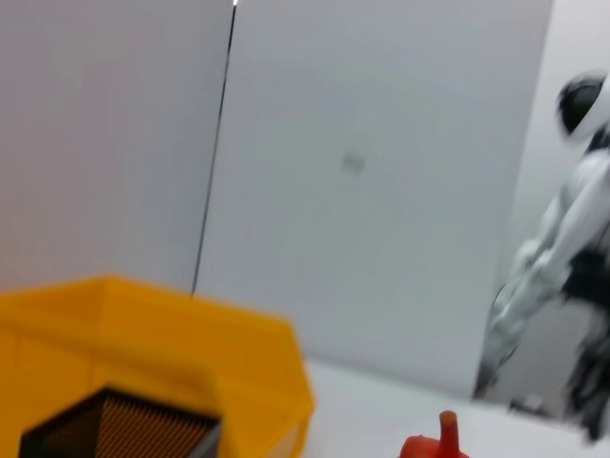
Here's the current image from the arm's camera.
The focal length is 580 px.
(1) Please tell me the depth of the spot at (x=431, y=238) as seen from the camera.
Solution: 29.5 inches.
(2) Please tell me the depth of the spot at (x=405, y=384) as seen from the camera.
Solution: 30.3 inches.
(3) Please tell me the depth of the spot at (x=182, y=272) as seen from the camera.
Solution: 31.4 inches.
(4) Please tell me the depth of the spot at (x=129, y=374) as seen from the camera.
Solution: 14.7 inches.
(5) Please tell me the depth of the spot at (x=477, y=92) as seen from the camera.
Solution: 28.4 inches.
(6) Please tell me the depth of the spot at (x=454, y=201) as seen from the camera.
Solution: 29.1 inches.
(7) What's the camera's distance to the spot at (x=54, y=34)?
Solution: 19.4 inches.
